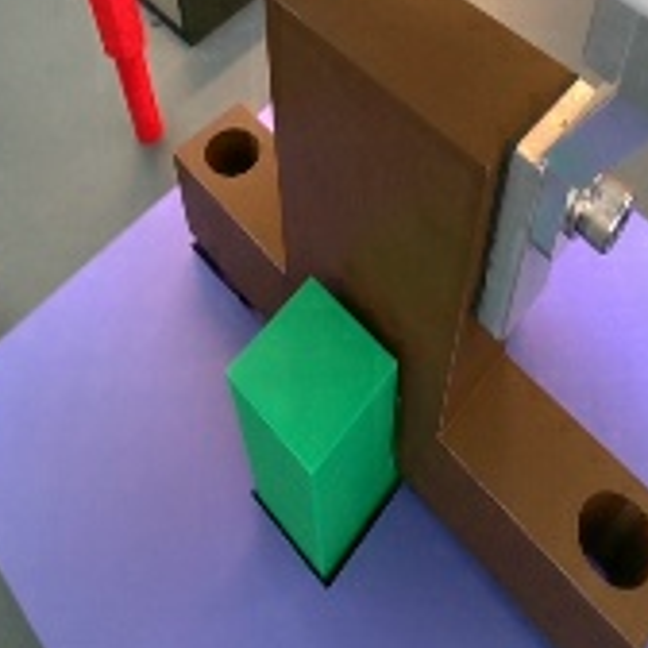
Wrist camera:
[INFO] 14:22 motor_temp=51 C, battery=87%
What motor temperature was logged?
The logged motor temperature was 51 C.
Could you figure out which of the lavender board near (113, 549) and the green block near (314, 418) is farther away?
The lavender board
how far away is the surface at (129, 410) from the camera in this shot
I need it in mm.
Roughly 208 millimetres
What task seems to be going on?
Possibly handling or placing a block
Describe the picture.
A green block stands on a purple surface beside a brown fixture with round holes and a metal piece attached, with a red rod in the background.
